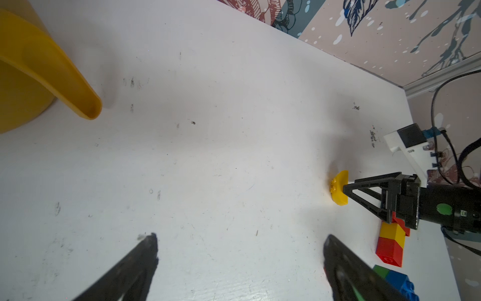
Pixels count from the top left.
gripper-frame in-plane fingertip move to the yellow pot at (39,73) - left 5.6 inches, then up 3.1 inches
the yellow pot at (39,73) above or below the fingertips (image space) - above
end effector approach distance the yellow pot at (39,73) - 2.6 inches
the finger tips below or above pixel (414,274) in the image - above
